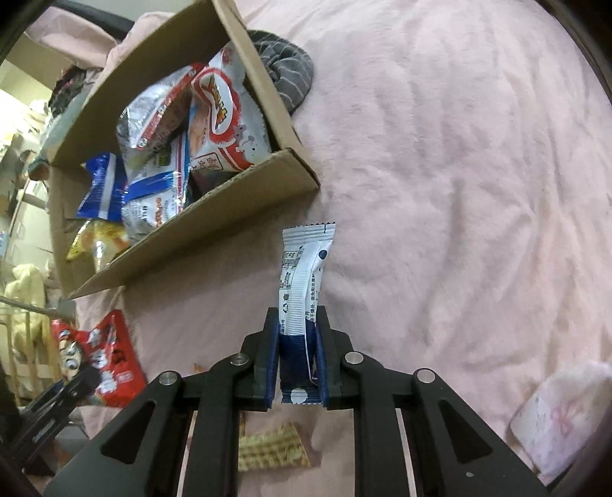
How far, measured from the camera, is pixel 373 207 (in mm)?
154

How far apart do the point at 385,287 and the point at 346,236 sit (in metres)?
0.04

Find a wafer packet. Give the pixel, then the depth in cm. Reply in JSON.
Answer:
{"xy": [274, 447], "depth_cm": 11.9}

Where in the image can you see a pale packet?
(562, 413)

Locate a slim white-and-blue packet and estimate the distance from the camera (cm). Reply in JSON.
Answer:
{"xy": [303, 275], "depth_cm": 11.1}

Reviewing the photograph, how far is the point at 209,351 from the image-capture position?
0.17 m

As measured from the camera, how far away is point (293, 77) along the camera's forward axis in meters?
0.18

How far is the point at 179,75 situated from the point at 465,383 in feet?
1.02

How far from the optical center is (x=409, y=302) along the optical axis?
4.98 inches

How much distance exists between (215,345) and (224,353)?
1.0 cm

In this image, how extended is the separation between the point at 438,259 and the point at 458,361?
65mm

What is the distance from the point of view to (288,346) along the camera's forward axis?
10.2 centimetres

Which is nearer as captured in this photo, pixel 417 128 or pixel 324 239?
pixel 324 239

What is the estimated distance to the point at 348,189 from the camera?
16.4 cm

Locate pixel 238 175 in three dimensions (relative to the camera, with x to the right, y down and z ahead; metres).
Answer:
(-0.025, -0.034, 0.096)

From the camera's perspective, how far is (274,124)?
90mm

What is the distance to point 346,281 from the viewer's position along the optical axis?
0.15 meters

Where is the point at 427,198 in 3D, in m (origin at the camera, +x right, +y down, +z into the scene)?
(0.089, -0.038, 0.140)

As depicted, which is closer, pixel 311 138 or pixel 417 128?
pixel 417 128
